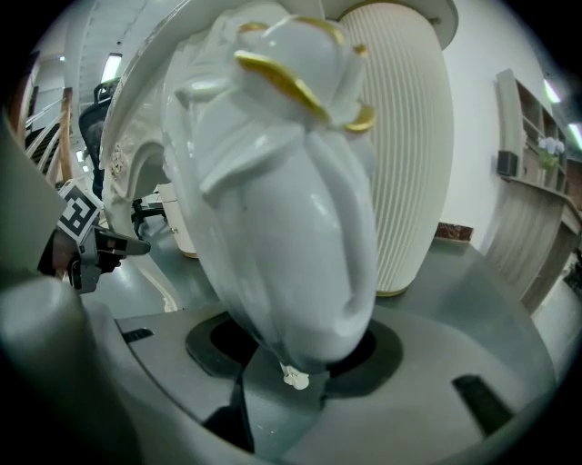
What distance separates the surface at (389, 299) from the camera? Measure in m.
0.299 m
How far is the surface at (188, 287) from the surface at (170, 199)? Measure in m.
0.282 m
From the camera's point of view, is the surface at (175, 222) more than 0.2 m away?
yes
